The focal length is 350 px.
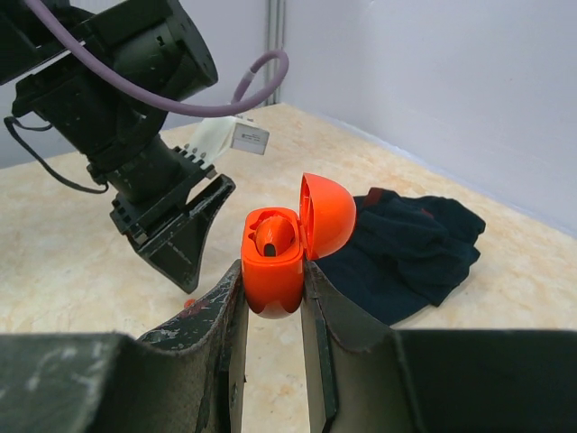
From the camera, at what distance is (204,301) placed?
0.098 m

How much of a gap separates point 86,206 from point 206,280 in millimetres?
244

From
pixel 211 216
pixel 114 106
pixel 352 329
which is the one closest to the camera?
pixel 352 329

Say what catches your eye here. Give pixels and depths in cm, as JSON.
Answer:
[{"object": "charging case", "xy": [275, 265], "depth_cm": 10.6}]

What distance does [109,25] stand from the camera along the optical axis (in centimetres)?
22.1

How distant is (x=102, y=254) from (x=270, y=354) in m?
0.251

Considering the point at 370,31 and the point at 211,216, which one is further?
the point at 370,31

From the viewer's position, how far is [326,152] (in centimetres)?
71.0

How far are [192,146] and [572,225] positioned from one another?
1.882 feet

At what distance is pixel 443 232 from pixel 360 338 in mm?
352

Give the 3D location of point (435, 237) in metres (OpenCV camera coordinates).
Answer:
(0.162, 0.020, 0.386)

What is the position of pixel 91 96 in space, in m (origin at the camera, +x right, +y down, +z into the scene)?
(-0.135, -0.084, 0.240)

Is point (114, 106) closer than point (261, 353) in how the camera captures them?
Yes

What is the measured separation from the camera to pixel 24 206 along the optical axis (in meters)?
0.509

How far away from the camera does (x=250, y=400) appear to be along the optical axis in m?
0.309

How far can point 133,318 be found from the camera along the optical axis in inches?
14.49

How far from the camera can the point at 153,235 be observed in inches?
11.40

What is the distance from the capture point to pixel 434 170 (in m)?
0.674
